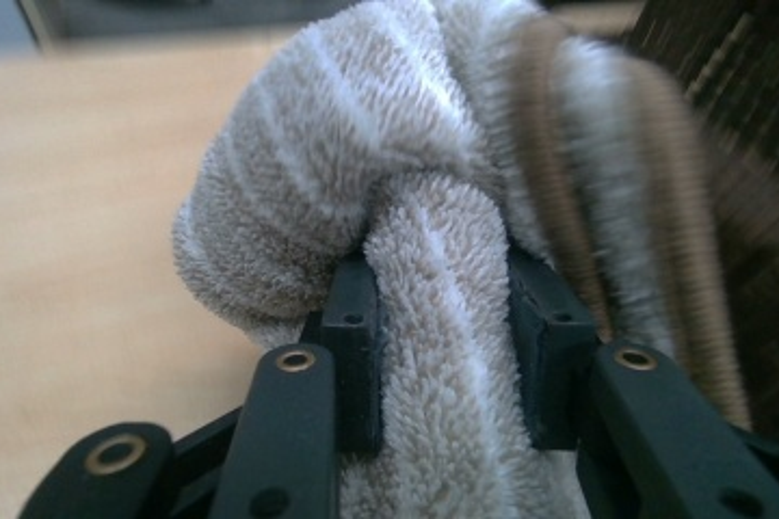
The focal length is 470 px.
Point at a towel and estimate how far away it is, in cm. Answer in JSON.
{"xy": [362, 156], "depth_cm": 8.6}
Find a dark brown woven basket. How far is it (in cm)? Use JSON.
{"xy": [754, 55], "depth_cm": 24.6}
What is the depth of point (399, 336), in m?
0.08
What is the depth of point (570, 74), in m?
0.09
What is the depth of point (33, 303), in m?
0.18
